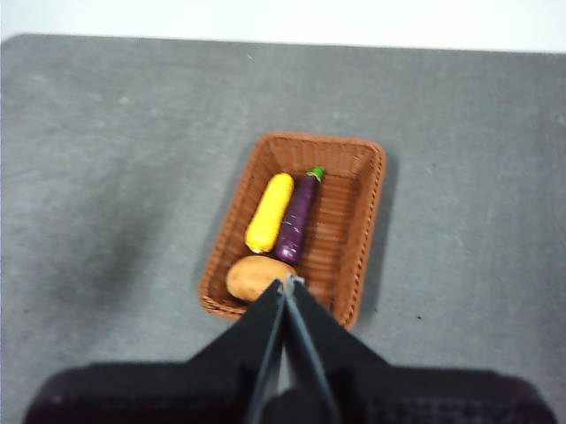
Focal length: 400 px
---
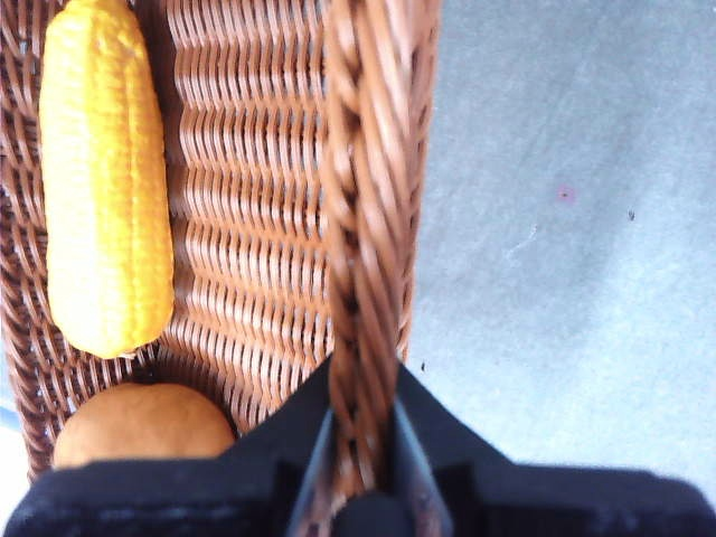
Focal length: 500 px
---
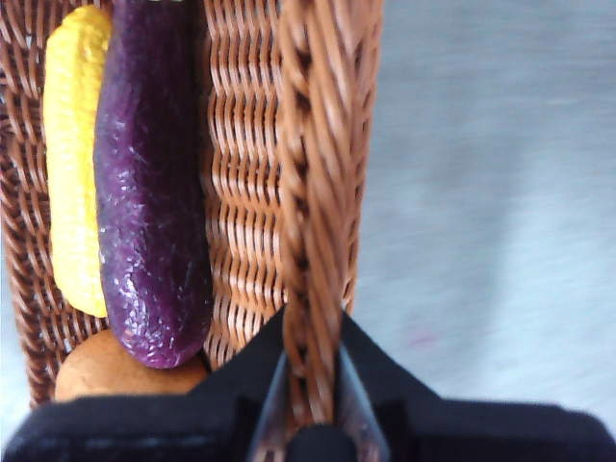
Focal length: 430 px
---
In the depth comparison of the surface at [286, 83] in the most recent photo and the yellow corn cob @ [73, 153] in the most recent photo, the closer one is the surface at [286, 83] in the most recent photo.
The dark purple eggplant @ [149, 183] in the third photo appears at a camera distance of 14.4 cm.
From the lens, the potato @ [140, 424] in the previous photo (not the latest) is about 19.6 cm away.
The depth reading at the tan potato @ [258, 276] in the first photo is 47.8 cm.
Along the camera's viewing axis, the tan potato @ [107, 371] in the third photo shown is 17.0 cm out.
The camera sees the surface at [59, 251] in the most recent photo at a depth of 17.5 cm.
